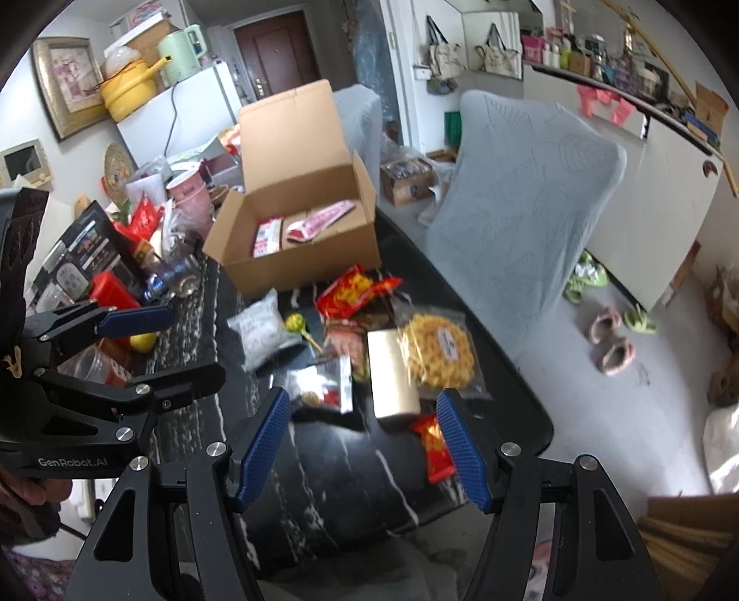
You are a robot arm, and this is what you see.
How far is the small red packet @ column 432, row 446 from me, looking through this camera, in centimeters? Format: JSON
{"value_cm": 24.7}

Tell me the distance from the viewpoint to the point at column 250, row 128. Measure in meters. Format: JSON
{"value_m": 0.503}

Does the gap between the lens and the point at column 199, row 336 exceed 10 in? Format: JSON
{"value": true}

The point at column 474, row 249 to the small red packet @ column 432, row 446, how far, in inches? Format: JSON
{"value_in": 21.4}

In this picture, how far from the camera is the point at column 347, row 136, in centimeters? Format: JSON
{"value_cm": 62.0}

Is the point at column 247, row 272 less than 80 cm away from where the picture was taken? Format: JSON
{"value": true}

